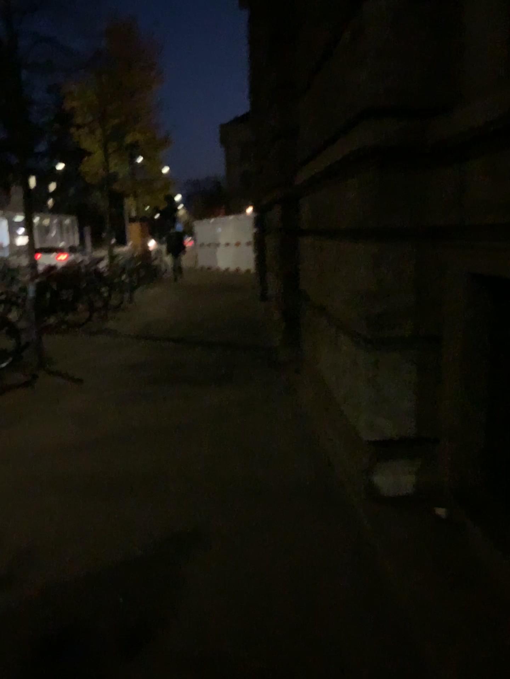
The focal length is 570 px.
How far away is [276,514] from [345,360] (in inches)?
33.9

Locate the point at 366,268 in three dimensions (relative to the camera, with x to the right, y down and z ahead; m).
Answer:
(0.53, -0.30, 2.69)

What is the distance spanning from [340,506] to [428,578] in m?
0.66

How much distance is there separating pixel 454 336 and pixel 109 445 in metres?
2.33

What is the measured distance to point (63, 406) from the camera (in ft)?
15.5

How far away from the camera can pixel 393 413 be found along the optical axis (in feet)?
8.95

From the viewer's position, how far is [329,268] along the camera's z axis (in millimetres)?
3184

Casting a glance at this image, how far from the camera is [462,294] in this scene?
2.50 meters

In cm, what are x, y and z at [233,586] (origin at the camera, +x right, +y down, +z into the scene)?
(-8, 98, 220)

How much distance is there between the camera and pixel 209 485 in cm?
308

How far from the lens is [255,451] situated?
3525 millimetres

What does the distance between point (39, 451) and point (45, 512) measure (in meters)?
0.92

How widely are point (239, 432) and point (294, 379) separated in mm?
1177

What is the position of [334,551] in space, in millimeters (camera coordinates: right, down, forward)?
(337, 919, 2379)

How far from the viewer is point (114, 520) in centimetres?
276

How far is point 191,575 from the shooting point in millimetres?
2281

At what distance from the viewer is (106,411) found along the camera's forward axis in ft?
14.8
